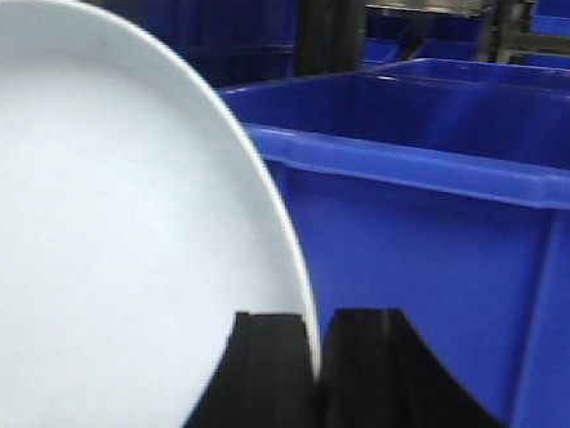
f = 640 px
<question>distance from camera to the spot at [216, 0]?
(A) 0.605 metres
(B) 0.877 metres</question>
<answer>B</answer>
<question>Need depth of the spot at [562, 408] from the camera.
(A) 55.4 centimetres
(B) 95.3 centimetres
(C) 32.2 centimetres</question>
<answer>C</answer>
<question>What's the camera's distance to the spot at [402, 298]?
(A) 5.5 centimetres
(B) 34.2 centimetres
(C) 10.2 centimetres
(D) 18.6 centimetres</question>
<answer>B</answer>
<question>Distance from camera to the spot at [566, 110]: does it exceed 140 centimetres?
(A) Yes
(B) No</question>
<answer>B</answer>
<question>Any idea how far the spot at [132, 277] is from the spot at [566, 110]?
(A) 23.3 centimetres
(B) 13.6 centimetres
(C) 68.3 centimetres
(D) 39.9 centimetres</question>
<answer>C</answer>
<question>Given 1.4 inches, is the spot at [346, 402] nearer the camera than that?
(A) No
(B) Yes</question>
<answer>A</answer>
